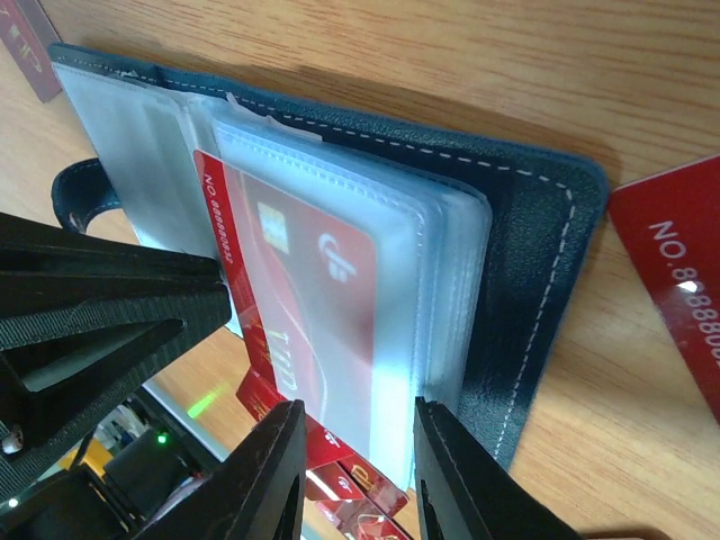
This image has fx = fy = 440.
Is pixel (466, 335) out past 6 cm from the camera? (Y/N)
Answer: Y.
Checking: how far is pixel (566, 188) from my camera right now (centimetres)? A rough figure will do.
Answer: 6 cm.
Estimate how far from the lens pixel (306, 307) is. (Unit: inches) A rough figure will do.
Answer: 4 in.
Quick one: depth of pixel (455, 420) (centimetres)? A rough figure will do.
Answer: 8 cm.
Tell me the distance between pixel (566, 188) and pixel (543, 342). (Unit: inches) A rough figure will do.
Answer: 1 in.
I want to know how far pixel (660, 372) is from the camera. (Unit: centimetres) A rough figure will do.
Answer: 7 cm.
